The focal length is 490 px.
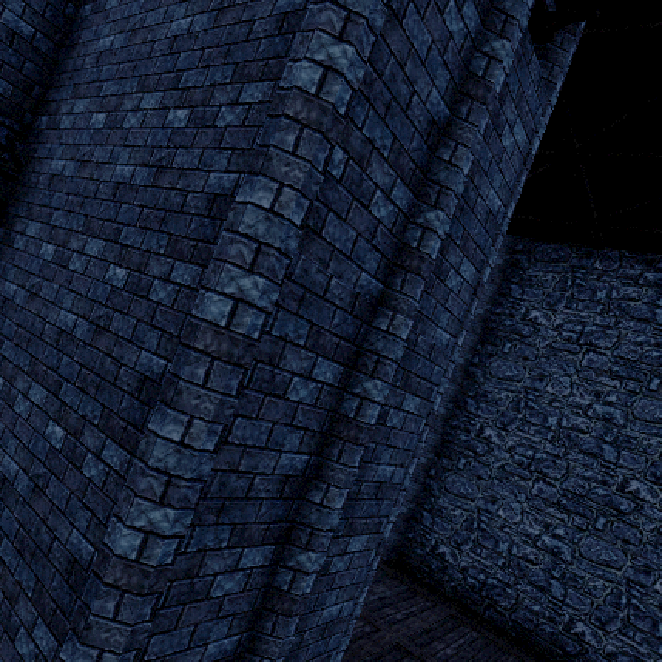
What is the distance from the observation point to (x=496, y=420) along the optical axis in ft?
43.5

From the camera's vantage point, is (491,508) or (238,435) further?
(491,508)

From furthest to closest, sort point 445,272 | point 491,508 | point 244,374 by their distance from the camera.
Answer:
point 491,508
point 445,272
point 244,374

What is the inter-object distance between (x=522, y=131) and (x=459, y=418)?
32.2ft

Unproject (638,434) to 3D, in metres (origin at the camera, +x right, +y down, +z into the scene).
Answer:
(7.11, 2.44, 11.41)

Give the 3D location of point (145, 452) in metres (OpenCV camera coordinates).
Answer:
(-1.13, 0.75, 2.94)

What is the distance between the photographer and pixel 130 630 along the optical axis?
2832 mm

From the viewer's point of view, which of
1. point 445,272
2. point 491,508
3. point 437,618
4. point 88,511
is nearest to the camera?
point 88,511

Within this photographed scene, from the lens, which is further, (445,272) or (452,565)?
(452,565)

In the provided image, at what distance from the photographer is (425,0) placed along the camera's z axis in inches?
141

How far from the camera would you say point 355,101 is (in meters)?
3.29

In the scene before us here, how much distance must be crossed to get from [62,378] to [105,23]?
4.27m

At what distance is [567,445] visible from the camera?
39.8 ft

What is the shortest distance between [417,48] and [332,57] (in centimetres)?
86

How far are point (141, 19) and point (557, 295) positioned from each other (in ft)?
37.8

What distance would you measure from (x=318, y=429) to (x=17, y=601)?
2.90 m

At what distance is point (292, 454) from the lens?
365 cm

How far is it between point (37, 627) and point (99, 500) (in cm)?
115

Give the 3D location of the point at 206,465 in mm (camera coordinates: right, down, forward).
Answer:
(-780, 844, 3007)

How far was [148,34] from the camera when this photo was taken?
17.3ft

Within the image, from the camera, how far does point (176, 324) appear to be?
3.72 metres

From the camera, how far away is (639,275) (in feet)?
40.7
